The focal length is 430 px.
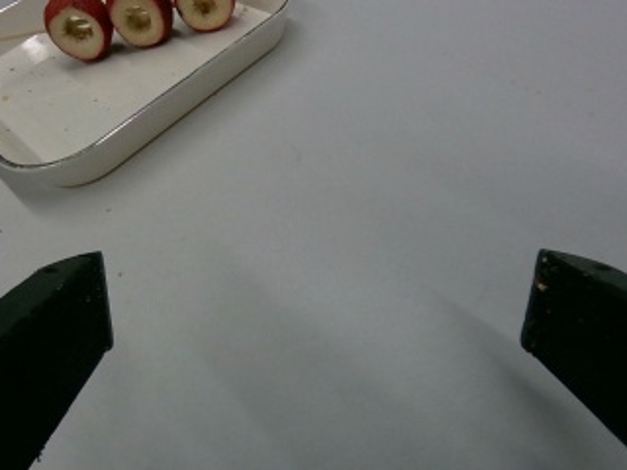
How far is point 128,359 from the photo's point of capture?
11.9cm

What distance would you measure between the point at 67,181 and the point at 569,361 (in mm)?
163

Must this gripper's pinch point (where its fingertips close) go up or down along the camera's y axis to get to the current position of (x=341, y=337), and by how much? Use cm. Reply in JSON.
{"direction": "down", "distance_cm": 2.2}

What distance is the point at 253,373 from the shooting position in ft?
0.372

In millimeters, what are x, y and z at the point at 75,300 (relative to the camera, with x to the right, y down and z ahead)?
(-43, 12, 73)

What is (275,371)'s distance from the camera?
0.114 m

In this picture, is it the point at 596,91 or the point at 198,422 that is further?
the point at 596,91

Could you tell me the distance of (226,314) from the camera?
124 millimetres

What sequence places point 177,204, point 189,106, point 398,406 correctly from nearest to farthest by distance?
point 398,406 < point 177,204 < point 189,106

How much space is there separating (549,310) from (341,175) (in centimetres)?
8.3

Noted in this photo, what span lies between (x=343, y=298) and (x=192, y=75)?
10.6cm

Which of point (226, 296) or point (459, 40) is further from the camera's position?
point (459, 40)

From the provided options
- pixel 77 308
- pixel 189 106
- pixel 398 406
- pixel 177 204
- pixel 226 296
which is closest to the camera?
pixel 77 308

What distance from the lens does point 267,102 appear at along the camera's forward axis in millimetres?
178

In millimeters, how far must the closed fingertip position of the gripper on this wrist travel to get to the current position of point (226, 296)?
32

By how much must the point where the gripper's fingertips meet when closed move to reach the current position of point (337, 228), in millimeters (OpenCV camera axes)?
(9, -9, 25)

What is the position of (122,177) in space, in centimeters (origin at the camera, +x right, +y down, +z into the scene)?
(-7.5, -2.3, 16.2)

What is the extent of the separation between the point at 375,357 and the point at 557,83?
0.126m

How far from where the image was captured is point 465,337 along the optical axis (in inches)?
4.50

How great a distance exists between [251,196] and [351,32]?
103 mm

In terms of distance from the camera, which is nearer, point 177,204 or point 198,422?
point 198,422

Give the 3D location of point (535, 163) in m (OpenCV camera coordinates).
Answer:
(0.072, -0.023, 0.145)

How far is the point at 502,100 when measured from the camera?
16.3 cm

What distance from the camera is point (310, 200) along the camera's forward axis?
0.145 m

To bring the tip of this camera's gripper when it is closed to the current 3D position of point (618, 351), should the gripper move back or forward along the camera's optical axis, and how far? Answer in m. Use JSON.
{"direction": "back", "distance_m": 0.042}

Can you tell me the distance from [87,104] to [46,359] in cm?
15.8

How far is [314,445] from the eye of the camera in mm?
102
